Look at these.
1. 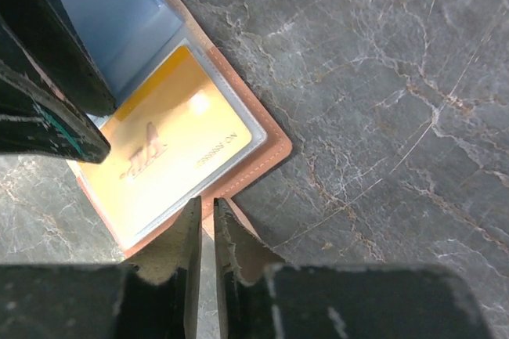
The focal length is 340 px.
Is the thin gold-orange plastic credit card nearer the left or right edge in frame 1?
left
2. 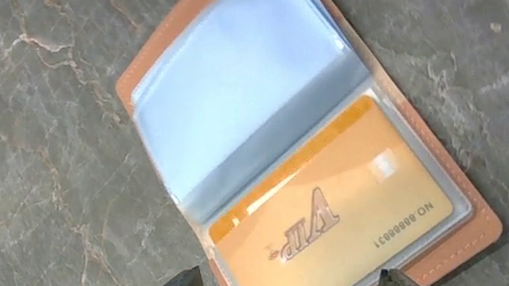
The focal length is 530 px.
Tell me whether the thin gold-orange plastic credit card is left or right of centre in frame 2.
right
